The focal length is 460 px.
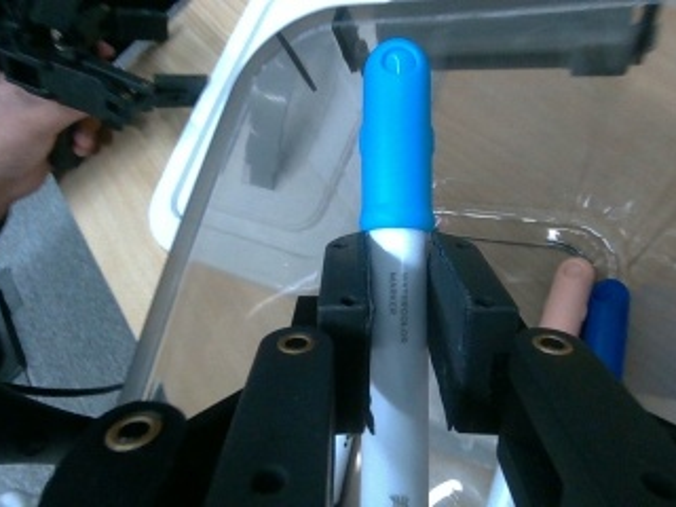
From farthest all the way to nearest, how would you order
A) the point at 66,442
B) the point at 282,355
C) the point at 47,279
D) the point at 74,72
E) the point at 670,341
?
the point at 47,279
the point at 66,442
the point at 74,72
the point at 670,341
the point at 282,355

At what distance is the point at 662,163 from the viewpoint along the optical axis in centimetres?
22.3

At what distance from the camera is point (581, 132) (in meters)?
0.243

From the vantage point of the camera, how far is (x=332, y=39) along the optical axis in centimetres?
16.6

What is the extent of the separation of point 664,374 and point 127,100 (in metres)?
0.344

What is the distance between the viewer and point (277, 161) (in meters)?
0.308

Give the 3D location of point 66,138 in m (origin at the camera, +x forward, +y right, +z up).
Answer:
(0.366, -0.213, 0.091)

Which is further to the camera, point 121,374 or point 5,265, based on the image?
point 5,265

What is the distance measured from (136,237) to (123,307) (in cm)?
5.3

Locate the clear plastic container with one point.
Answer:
[212,222]

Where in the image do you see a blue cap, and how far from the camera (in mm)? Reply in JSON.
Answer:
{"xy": [396, 159], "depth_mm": 106}

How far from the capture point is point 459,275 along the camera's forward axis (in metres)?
0.083

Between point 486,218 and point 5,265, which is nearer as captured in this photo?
point 486,218

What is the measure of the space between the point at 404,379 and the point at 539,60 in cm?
11.7

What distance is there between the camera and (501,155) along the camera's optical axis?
25.6cm

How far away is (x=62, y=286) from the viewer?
1.280 m

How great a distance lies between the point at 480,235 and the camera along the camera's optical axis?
0.806 feet

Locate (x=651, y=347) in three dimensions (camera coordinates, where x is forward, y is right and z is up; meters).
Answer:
(0.201, 0.141, -0.042)
